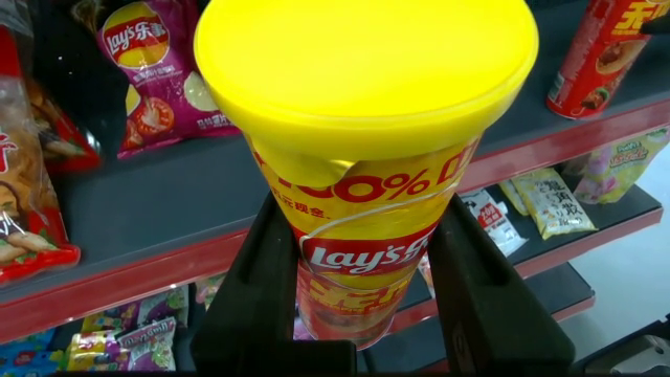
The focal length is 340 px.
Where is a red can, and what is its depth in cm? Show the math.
Position in the image: (608, 42)
Edges: (575, 32), (629, 67)
Size in pixels = sqrt((629 - 575)**2 + (67 - 32)**2) = 64 px
Real size ~ 7.2 cm
Depth = focal length * real size / size in pixels = 340 * 7.2 / 64 = 38.2 cm
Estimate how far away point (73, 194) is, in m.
0.390
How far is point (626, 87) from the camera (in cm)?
42.8
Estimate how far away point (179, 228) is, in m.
0.339
